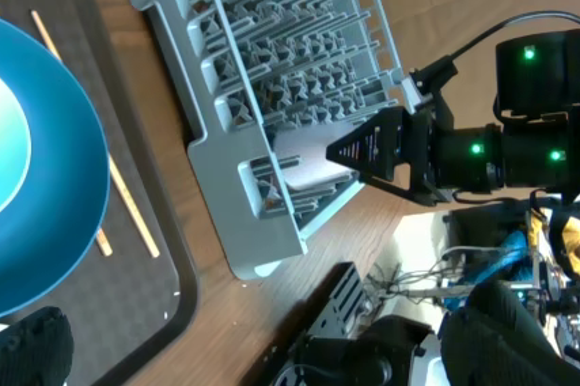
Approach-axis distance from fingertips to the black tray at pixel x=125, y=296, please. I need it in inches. Roughly 9.0 inches ahead of the tips.
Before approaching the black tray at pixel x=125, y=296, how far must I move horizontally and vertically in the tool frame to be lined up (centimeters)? It's 11.3 centimeters left and 19.5 centimeters down.
